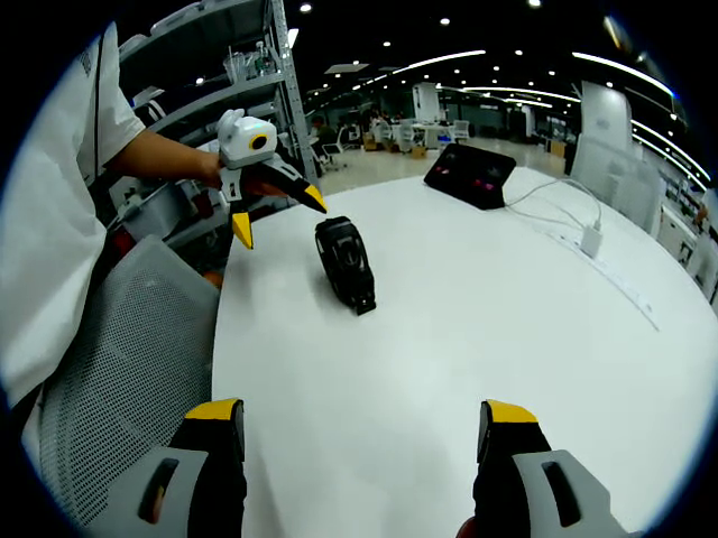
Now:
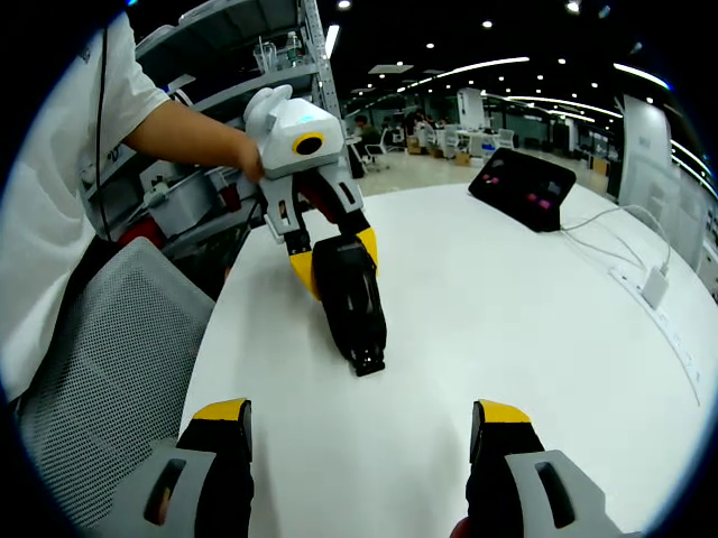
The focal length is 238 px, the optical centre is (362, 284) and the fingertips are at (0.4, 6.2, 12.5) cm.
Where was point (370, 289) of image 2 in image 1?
[361, 251]
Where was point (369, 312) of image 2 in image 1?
[361, 268]
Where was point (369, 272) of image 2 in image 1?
[358, 241]
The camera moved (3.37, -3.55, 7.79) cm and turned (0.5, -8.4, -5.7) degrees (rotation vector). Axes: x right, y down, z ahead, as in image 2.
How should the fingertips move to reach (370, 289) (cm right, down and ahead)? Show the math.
Same point in image 1: (361, 251)
Lens distortion: small
Corrected for the turn = (361, 251) rotated by (-0.5, 8.4, 5.7) degrees = (399, 255)
Parallax in y = 255 - 289 = -34 px
Pixels from centre = 255 - 284 = -29 px
Depth = (focal length × move down - pixels from centre × move ahead) / parallax = (238 × (-3.55) - (-29) × 7.79) / (-34) = (-844.9 - (-225.91)) / (-34) = -618.99 / (-34) = 18.2 cm
Right of the camera = (x - centre x) × depth / focal length = (370 - 362) × 18.2 / 238 = 0.6 cm
Down from the camera = (y - centre y) × depth / focal length = (289 - 284) × 18.2 / 238 = 0.4 cm
From the fingertips = (right, down, depth) - fingertips = (0.6, 0.4, 18.2) - (0.4, 6.2, 12.5) = (0.2, -5.8, 5.7) cm
Between the fingers? no
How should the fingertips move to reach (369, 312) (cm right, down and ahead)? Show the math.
Same point in image 1: (361, 268)
Lens distortion: small
Corrected for the turn = (361, 268) rotated by (-0.5, 8.4, 5.7) degrees = (398, 272)
Parallax in y = 272 - 312 = -40 px
Pixels from centre = 272 - 284 = -12 px
Depth = (focal length × move down - pixels from centre × move ahead) / parallax = (238 × (-3.55) - (-12) × 7.79) / (-40) = (-844.9 - (-93.48)) / (-40) = -751.42 / (-40) = 18.8 cm
Right of the camera = (x - centre x) × depth / focal length = (369 - 362) × 18.8 / 238 = 0.6 cm
Down from the camera = (y - centre y) × depth / focal length = (312 - 284) × 18.8 / 238 = 2.2 cm
From the fingertips = (right, down, depth) - fingertips = (0.6, 2.2, 18.8) - (0.4, 6.2, 12.5) = (0.2, -4.0, 6.3) cm
Between the fingers? no
